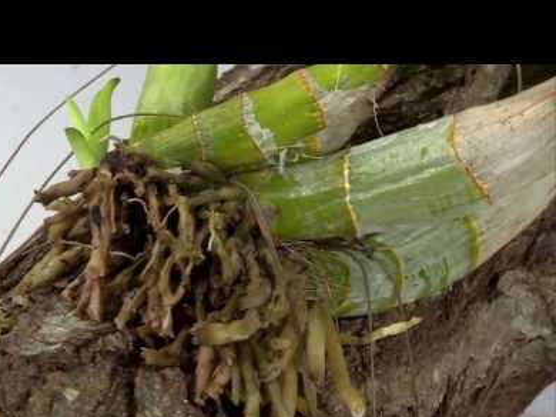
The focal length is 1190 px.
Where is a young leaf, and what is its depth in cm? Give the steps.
Position in the image: (99, 119)
Endpoints: (97, 160), (111, 79)
Size in the image = √((111 - 97)² + (160 - 79)²) = 82 px
Physical size ≈ 2.0 cm
Distance = focal length · physical size / size in the image = 1190 · 2.0 / 82 = 29.0 cm
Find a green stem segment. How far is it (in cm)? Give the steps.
Position in the image: (264, 119)
Endpoints: (139, 150), (384, 76)
Size in the image = √((384 - 139)² + (150 - 76)²) = 256 px
Physical size ≈ 6.1 cm
Distance = focal length · physical size / size in the image = 1190 · 6.1 / 256 = 28.4 cm
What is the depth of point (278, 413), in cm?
27.5
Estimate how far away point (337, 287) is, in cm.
29.7
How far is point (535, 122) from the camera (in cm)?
27.8
